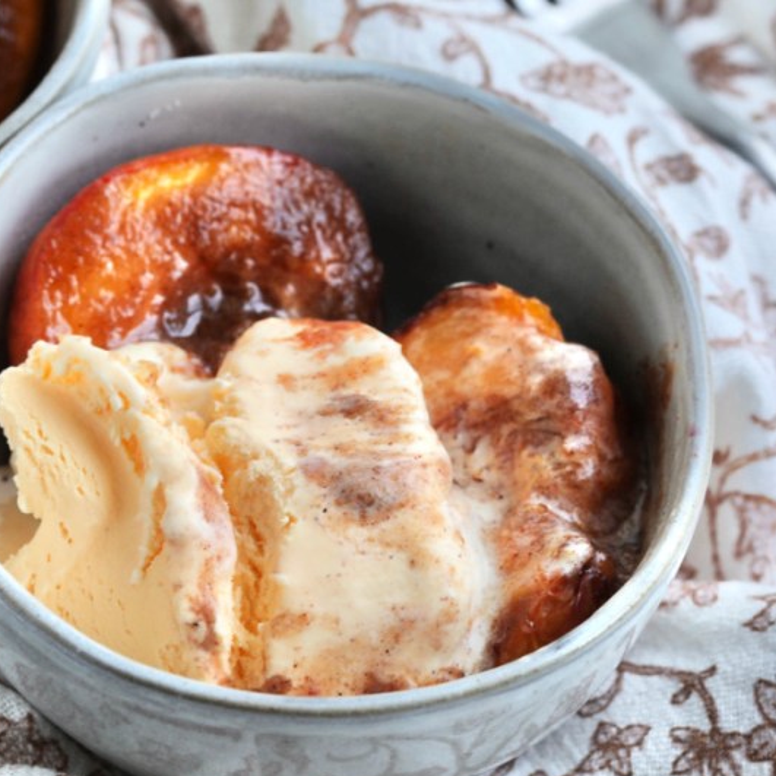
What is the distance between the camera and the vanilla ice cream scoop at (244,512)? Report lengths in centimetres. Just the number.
34.7
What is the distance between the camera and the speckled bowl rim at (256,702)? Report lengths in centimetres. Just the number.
31.9
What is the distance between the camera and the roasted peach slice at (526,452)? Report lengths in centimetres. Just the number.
35.6
